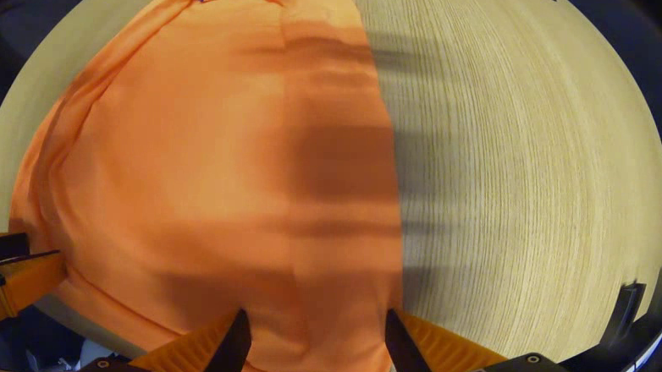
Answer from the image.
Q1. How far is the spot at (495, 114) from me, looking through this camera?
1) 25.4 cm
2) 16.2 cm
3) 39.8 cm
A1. 2) 16.2 cm

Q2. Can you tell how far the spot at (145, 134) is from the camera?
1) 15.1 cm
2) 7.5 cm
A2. 1) 15.1 cm

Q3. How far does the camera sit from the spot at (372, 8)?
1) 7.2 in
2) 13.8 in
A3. 1) 7.2 in

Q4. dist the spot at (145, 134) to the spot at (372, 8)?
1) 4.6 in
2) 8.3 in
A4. 2) 8.3 in

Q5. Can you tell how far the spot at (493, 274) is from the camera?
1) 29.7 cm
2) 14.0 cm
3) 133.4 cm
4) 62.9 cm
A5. 2) 14.0 cm

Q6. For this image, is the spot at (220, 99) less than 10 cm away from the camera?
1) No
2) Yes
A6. 1) No

